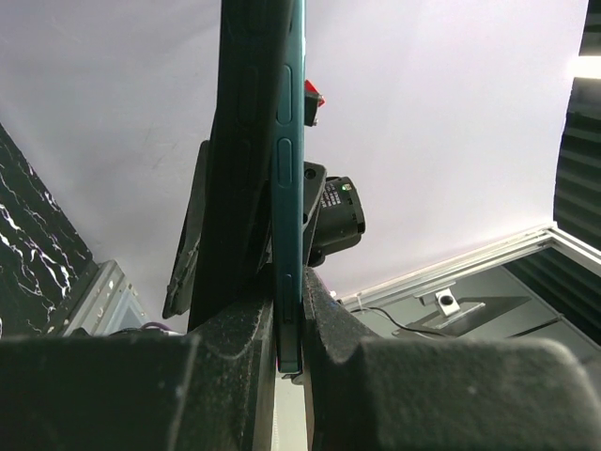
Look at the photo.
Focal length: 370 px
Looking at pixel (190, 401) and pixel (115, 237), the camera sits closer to pixel (190, 401).
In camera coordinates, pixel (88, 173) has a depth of 64 cm.
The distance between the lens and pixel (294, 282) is 11 cm.
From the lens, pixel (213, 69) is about 60 cm away.
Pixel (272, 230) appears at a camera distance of 11 cm.
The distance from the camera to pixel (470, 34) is 60 cm.
